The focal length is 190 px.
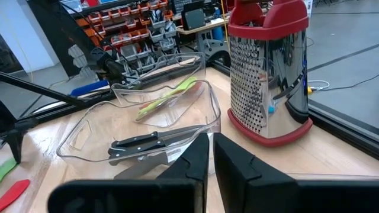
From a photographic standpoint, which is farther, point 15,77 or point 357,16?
point 357,16

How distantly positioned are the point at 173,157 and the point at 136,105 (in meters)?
0.31

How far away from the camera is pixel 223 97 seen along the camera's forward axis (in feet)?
1.76

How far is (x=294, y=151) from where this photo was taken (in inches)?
12.65

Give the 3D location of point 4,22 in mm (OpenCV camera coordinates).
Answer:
(-3596, -1636, 3674)

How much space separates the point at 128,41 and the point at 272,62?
7.072ft

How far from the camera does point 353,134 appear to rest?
0.31m

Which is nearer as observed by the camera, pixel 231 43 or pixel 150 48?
pixel 231 43

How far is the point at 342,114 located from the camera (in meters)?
1.54

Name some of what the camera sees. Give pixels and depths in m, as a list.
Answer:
- box grater (269, 67): 0.282 m

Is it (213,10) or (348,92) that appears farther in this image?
(213,10)

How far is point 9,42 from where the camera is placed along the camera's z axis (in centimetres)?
380.0

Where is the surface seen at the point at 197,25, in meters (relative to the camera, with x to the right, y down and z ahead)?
(0.085, -0.933, 2.183)

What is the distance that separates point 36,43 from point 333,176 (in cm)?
522.6

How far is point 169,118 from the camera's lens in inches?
19.95

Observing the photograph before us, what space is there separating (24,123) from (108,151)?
41.1cm

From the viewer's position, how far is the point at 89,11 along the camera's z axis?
6.749ft

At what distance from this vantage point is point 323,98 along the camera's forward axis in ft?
5.85
